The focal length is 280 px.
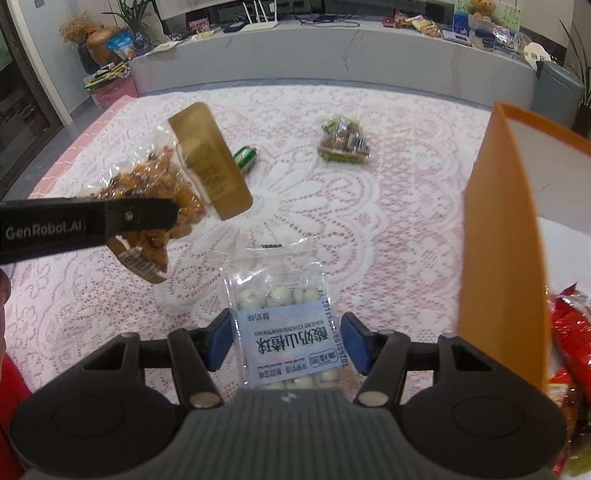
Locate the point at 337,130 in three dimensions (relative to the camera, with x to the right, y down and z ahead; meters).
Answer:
(0.047, -0.122, 0.301)

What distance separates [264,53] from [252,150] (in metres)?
1.325

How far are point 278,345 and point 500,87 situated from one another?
154.0 centimetres

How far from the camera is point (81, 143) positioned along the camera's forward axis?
0.486m

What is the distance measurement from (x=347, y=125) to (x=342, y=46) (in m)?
1.194

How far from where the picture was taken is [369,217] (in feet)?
0.859

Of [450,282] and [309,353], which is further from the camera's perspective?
[450,282]

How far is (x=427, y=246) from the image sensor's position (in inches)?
9.29

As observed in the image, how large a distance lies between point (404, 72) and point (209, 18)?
1.269m

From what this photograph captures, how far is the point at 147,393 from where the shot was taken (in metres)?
0.053

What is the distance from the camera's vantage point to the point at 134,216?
12.9 centimetres

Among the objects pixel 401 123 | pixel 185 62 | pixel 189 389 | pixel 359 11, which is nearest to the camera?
pixel 189 389

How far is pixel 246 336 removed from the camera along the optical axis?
128 millimetres

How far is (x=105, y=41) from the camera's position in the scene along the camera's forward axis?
1.339m

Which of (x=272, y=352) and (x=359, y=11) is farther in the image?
(x=359, y=11)

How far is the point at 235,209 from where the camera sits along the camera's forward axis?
0.201m

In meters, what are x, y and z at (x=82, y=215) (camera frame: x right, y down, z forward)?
(-0.079, -0.010, 0.086)

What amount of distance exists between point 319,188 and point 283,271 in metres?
0.162

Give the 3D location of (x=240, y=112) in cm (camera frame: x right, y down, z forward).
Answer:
(-8.6, -19.9, 41.4)

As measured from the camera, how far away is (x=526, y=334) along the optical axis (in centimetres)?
9.0

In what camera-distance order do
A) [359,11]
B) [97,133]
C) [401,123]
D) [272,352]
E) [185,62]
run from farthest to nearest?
[185,62], [359,11], [97,133], [401,123], [272,352]

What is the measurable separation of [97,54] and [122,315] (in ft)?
7.418
